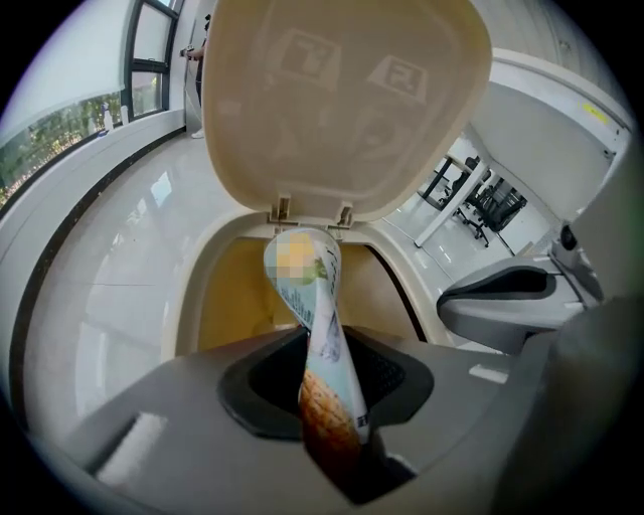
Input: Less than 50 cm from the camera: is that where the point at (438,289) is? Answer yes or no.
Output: No
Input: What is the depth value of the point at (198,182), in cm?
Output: 74.9 cm
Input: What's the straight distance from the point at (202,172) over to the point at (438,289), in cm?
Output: 175.0 cm
